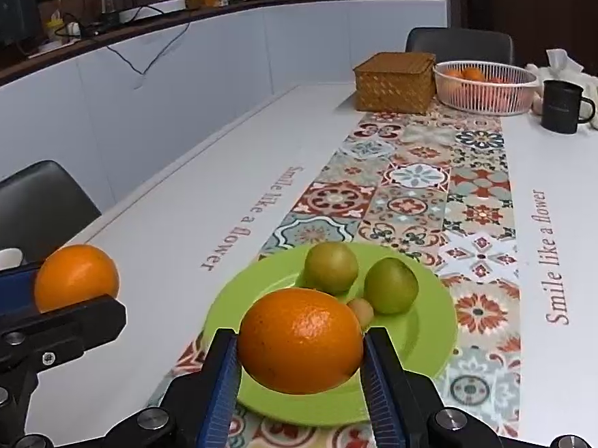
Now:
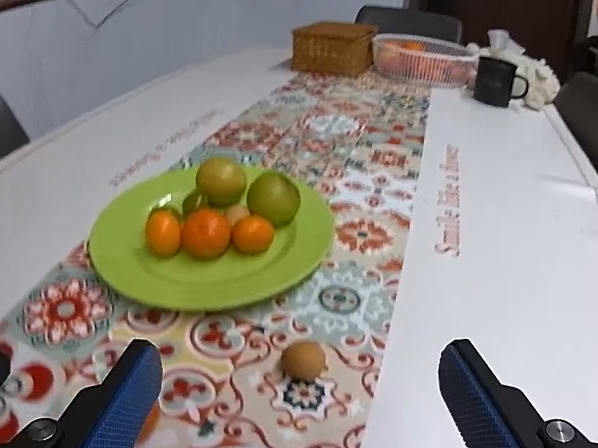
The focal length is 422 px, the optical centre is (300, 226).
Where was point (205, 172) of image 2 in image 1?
[315, 261]
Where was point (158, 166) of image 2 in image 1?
[250, 242]
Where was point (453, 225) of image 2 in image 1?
[558, 288]
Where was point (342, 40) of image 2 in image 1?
[407, 76]
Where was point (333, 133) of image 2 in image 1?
[421, 188]
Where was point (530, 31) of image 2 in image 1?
[572, 33]
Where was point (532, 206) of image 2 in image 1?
out of view
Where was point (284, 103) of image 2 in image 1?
[361, 153]
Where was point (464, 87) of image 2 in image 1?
[530, 113]
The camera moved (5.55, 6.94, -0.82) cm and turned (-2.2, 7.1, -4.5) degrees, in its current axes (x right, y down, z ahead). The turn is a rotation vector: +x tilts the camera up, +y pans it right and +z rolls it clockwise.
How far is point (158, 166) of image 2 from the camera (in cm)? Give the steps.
Same point in image 1: (250, 242)
Lens distortion: too large to triangulate
Depth by eye: about 50.6 cm
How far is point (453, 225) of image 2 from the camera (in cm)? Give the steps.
Same point in image 1: (558, 288)
Lens distortion: too large to triangulate
Depth by eye: about 41.4 cm
